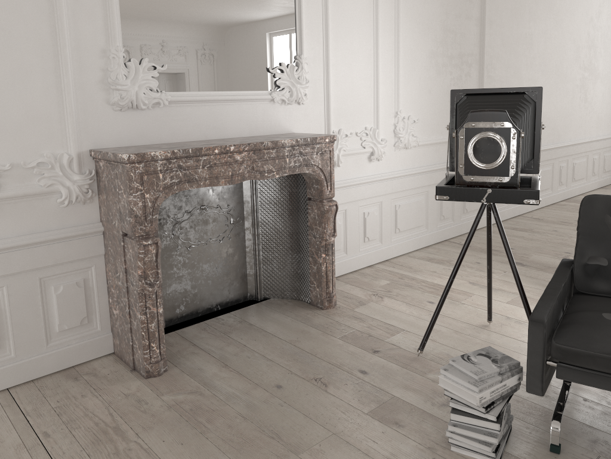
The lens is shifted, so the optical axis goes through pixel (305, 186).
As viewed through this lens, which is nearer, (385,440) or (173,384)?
(385,440)

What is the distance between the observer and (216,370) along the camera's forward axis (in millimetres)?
2971

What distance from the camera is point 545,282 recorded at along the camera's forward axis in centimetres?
419

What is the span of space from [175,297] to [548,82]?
5492 mm

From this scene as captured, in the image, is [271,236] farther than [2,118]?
Yes

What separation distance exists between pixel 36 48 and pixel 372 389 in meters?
2.49

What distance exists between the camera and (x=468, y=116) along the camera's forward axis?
8.87ft

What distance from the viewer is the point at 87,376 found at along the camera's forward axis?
9.66ft

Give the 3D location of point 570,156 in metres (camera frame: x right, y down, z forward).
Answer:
(3.72, -0.43, 7.40)

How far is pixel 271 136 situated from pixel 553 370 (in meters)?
2.20

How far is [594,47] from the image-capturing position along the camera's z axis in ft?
24.9

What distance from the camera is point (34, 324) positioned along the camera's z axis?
2892 mm

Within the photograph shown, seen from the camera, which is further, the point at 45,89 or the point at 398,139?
the point at 398,139

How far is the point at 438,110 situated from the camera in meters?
5.21

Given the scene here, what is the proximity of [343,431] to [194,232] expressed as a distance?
1.75 meters

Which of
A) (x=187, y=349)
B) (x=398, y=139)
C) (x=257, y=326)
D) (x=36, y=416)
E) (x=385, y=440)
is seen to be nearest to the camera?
(x=385, y=440)

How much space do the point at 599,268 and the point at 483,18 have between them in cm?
367

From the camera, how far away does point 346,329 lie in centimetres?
345

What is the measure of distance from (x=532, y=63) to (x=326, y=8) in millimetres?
3492

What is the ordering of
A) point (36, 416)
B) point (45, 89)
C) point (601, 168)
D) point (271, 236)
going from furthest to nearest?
point (601, 168) > point (271, 236) > point (45, 89) > point (36, 416)

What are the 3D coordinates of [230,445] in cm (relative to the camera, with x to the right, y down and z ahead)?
(-33, 113, 232)

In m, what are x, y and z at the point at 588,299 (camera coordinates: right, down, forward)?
(1.38, 0.55, 2.57)

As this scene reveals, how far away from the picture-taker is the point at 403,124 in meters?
4.84
